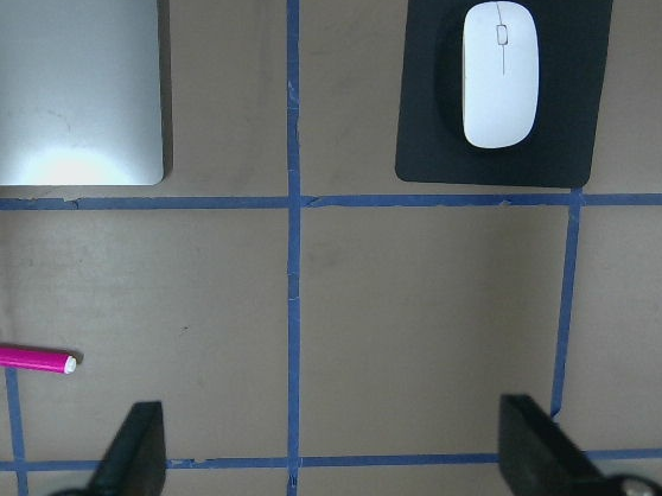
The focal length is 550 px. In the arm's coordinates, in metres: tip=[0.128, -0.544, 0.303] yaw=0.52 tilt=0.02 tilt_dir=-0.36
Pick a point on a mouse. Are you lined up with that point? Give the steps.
Mouse: pixel (501, 72)
Going straight down, the gripper lands at: (297, 240)
Error right in the picture ≈ 0.155 m
Error up in the picture ≈ 0.132 m
Picture right, in the arm's axes = (cos(yaw), sin(yaw)) = (cos(0.52), sin(0.52)) = (0.868, 0.497)
Picture up, in the arm's axes = (-sin(yaw), cos(yaw)) = (-0.497, 0.868)
Move = error right × picture right + error up × picture up = 0.155 × (0.868, 0.497) + 0.132 × (-0.497, 0.868) = (0.069, 0.192) m
Goal = tip + move = (0.128, -0.544) + (0.069, 0.192) = (0.197, -0.352) m
Distance to move = √(0.069² + 0.192²) = 0.204 m
Lined up (within 0.02 m)? 0.204 ≥ 0.02, so no
